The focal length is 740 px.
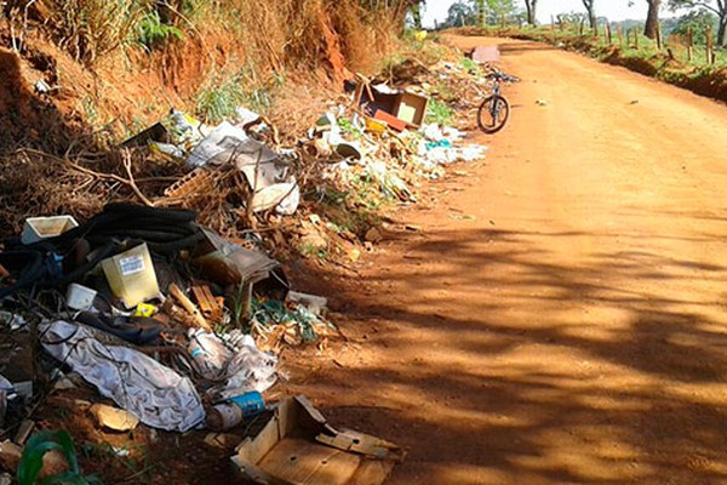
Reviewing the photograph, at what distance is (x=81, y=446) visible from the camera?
10.7 ft

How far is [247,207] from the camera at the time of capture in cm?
624

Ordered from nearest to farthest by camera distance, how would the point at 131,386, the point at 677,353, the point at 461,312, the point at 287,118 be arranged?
the point at 131,386
the point at 677,353
the point at 461,312
the point at 287,118

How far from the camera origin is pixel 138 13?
332 inches

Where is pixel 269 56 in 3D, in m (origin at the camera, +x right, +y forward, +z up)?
(-1.45, 11.46, 2.87)

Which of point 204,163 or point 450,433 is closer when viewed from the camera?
point 450,433

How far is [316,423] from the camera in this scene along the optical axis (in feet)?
12.1

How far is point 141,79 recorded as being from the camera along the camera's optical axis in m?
8.68

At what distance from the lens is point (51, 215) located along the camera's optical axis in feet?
18.2

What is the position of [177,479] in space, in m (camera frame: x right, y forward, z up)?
(-0.83, 3.32, -1.06)

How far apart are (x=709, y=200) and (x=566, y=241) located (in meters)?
2.21

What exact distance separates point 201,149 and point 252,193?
841mm

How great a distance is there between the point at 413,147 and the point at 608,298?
596 centimetres

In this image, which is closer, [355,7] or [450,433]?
[450,433]

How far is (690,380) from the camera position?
169 inches

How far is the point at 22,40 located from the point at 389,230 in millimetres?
4167

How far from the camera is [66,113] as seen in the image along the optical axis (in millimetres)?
7137

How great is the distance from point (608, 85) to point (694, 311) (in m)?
15.6

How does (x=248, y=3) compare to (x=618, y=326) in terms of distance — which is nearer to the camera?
(x=618, y=326)

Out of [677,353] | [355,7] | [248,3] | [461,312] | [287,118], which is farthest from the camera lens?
[355,7]

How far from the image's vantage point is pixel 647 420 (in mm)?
3896

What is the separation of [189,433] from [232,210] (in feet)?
9.45

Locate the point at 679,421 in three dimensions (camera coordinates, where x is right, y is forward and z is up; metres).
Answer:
(1.64, 3.87, -0.93)
